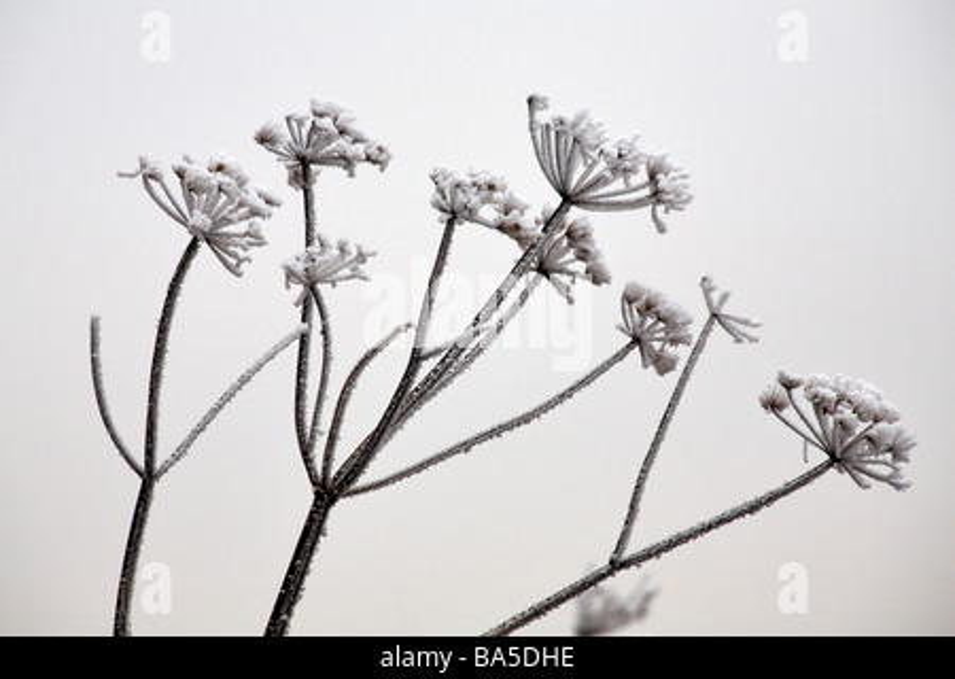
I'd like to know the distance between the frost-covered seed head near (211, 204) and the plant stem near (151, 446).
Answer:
11.8cm
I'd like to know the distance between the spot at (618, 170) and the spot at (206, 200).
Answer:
19.8cm
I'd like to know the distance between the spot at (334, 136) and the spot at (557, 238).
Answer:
12.3cm
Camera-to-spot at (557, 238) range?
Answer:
66.2cm
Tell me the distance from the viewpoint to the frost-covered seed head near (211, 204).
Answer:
63.3cm
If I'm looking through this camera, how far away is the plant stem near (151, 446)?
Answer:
62.7cm
